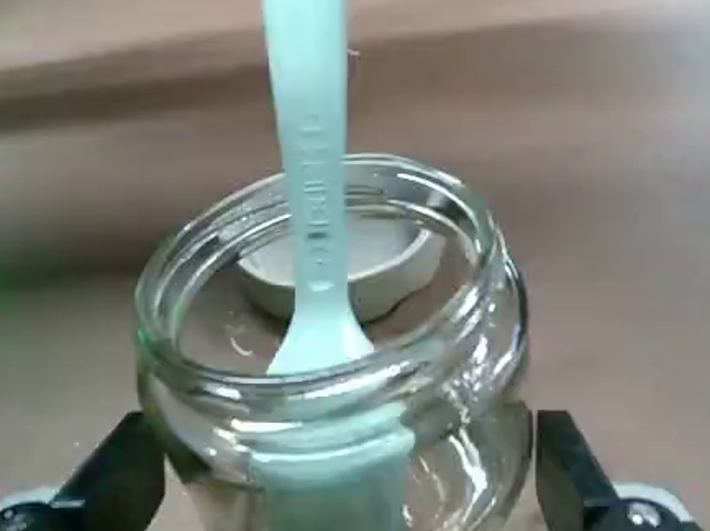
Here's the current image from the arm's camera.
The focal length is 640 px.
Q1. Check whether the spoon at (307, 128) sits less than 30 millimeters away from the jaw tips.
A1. no

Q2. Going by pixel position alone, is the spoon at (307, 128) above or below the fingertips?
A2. above

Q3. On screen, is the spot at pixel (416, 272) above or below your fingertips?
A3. above

